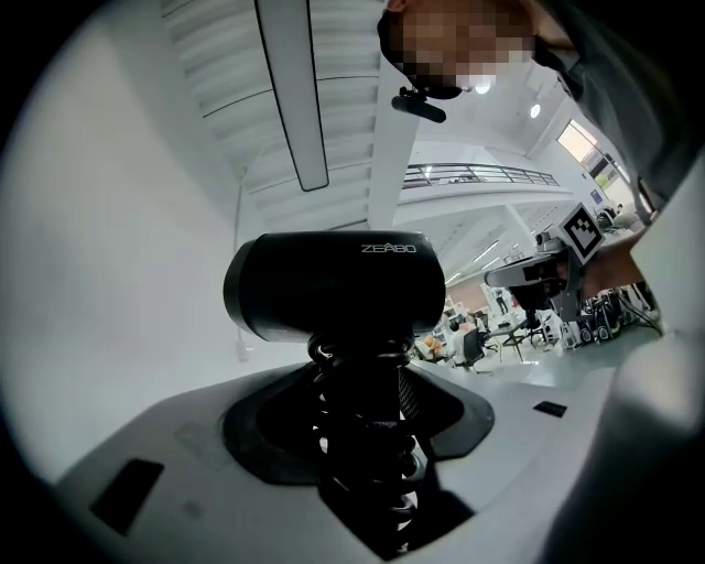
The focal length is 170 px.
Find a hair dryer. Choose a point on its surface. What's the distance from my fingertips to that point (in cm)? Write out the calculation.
Where the fingertips would meet: pixel (365, 358), depth: about 11.0 cm
Hair dryer: pixel (336, 289), depth: about 9.6 cm
Forward = object depth - fingertip depth = 9.6 - 11.0 = -1.4 cm
Right of the fingertips: about -1.8 cm
Down from the fingertips: about -4.9 cm
Straight-line distance = sqrt(forward^2 + right^2 + down^2) = sqrt((-1.4)^2 + (-1.8)^2 + (-4.9)^2) = 5.4 cm
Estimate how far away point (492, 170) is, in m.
2.618
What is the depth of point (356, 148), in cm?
102.0
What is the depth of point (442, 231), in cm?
274.1
